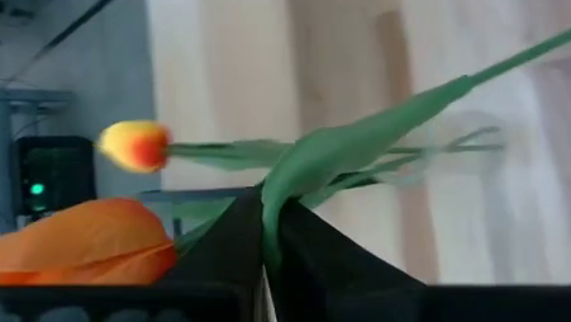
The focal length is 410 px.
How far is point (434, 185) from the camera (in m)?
0.380
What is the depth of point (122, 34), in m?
2.521
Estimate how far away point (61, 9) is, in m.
3.172
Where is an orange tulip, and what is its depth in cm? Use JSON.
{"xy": [136, 141], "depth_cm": 25.1}
